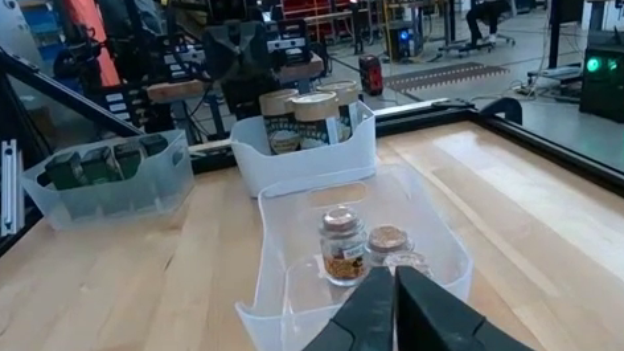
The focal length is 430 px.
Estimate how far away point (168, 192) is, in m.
0.587
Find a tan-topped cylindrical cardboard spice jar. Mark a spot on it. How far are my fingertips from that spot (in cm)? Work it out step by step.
Where the fingertips would meet: pixel (389, 291), depth ~ 10.9 cm
Tan-topped cylindrical cardboard spice jar: pixel (316, 105), depth ~ 58.3 cm
Ahead = object depth - fingertip depth = 58.3 - 10.9 = 47.4 cm
Right of the fingertips ~ -5.2 cm
Down from the fingertips ~ -17.0 cm
Total distance = sqrt(ahead**2 + right**2 + down**2) = sqrt(47.4**2 + (-5.2)**2 + (-17.0)**2) = 50.6 cm
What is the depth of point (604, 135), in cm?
290.4
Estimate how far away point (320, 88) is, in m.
0.608
